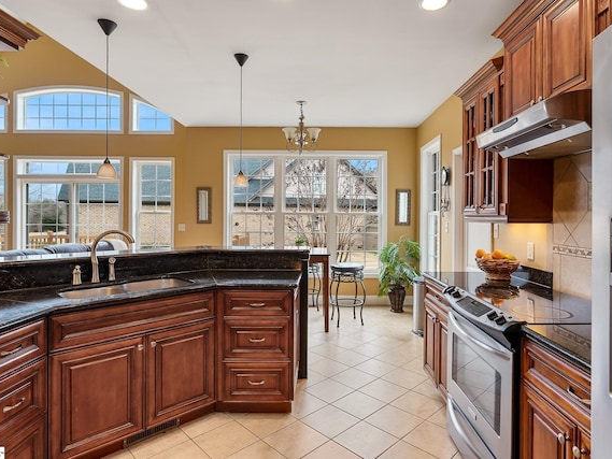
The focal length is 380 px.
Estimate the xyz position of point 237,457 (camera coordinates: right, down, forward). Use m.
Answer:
(-0.39, 1.28, 2.14)

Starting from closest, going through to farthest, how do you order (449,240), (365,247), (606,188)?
(606,188) → (449,240) → (365,247)

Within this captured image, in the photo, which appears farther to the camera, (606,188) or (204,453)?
(204,453)

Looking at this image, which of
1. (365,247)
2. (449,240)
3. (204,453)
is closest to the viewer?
(204,453)

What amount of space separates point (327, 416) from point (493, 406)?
117 cm

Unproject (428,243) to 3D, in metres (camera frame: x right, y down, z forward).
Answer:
(1.72, 0.20, 5.29)

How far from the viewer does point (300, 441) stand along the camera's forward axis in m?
2.28

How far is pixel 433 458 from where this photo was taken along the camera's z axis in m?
2.11

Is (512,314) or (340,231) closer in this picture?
(512,314)

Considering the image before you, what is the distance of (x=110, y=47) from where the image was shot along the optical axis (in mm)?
3100

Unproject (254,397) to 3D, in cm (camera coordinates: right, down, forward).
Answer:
(-35, 112, 254)

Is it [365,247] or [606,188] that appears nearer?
[606,188]

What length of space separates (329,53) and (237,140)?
118 inches

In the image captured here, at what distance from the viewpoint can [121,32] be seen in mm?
2850

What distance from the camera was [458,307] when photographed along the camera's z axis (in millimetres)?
2096

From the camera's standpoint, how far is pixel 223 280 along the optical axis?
2.67 m

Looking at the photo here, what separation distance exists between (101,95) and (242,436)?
240 inches

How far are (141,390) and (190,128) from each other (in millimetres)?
4520

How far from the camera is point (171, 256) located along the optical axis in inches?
117

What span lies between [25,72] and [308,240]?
5.36 m

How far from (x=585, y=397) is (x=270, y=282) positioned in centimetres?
180

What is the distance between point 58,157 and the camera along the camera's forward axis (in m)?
6.10

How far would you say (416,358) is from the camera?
11.8 feet
